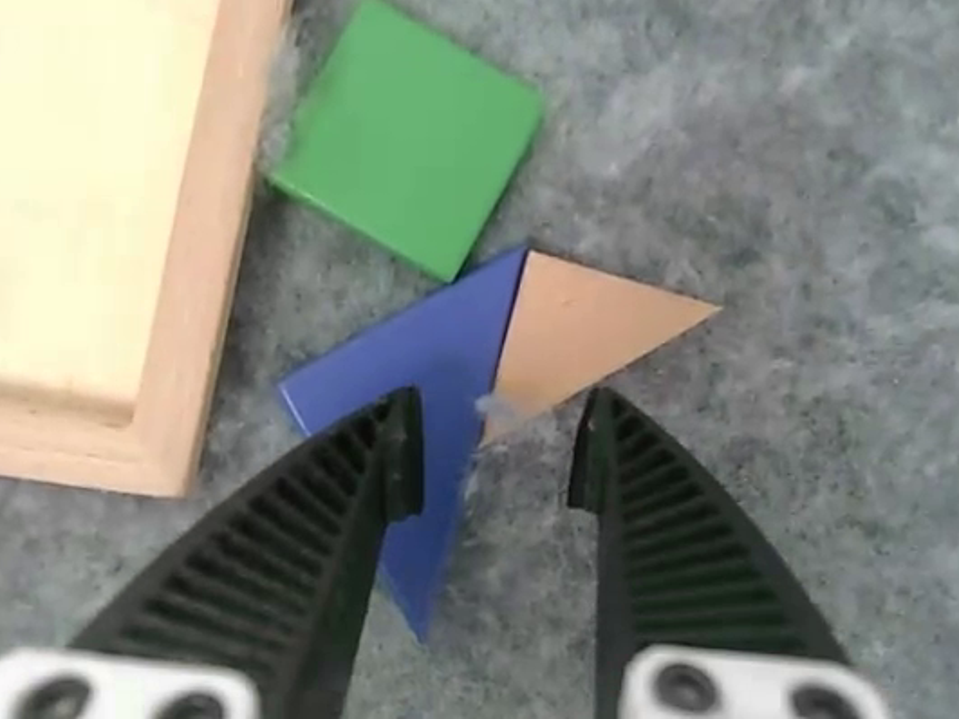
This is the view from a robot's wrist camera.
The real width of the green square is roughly thirty-six millimetres.
